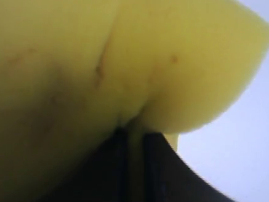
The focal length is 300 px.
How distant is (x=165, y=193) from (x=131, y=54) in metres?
0.07

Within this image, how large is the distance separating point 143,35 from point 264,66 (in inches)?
3.18

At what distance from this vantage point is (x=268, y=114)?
0.595 ft

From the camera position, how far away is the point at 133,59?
0.13 metres

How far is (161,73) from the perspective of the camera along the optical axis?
135 millimetres

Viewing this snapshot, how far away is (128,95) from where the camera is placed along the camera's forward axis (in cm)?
13.1

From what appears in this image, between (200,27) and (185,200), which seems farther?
(200,27)

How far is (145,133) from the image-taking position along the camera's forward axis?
0.11 meters

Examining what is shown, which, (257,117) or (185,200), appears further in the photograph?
(257,117)

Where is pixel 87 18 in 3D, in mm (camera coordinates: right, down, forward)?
(-20, -35, 128)

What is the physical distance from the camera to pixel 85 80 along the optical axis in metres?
0.13

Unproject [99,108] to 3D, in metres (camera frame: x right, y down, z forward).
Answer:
(-0.015, 0.003, 0.130)

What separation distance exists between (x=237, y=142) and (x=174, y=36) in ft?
0.26

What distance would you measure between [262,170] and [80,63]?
12.9cm

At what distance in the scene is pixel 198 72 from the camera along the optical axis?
0.14 m

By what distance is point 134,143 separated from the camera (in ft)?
0.34
